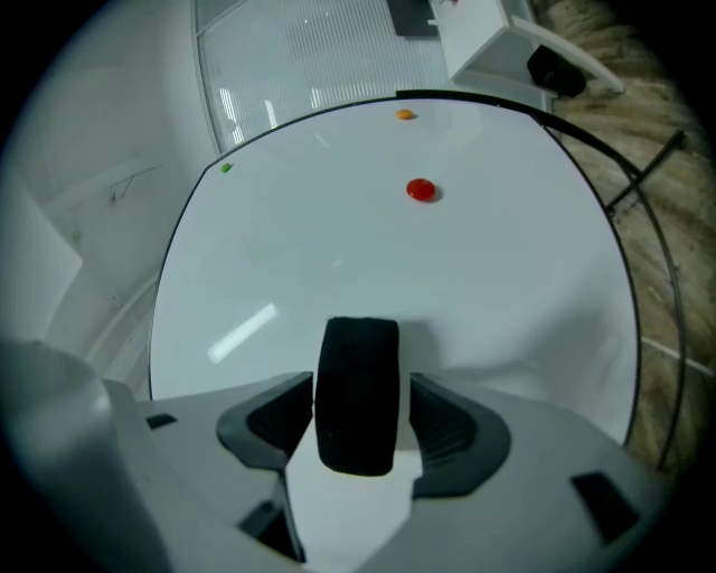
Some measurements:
Which is farther out, point (281, 310) or the whiteboard near (470, 291)?
point (281, 310)
Along the viewing direction, how far away is point (233, 327)?
roughly 16.2 centimeters
Camera-to-point (220, 197) range?
roughly 25.0 centimeters
How much farther off is point (392, 140) than point (283, 348)?
roughly 4.0 centimeters
Point (460, 194) is how far from the camera?
roughly 14.3 centimeters
distance point (223, 350) and the whiteboard near (470, 291)
roughly 26.0 centimeters
is point (223, 350) closer than 9 centimeters to the camera
Answer yes or no.
no
